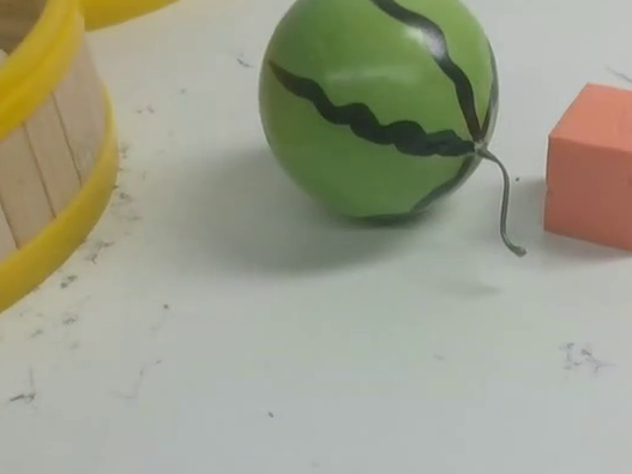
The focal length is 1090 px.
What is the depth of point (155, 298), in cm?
35.1
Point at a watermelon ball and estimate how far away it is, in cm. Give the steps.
Pixel: (375, 90)
Edge pixels: (259, 95), (496, 91)
Size in pixels = sqrt((496 - 259)^2 + (95 - 91)^2) = 237 px
Physical size ≈ 7.3 cm
Depth = focal length * physical size / size in pixels = 1090 * 7.3 / 237 = 33.6 cm
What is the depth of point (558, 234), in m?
0.357
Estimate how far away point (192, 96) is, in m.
0.438
